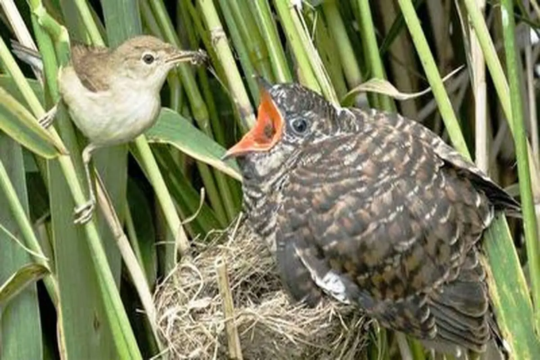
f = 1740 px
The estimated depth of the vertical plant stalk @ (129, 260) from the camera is 99 centimetres.
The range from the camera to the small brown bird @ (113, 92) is 96 centimetres.
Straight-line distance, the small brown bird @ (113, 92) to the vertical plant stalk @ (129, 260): 10 centimetres.
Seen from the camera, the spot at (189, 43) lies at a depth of 115 centimetres.
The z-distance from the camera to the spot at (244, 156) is 105 centimetres.
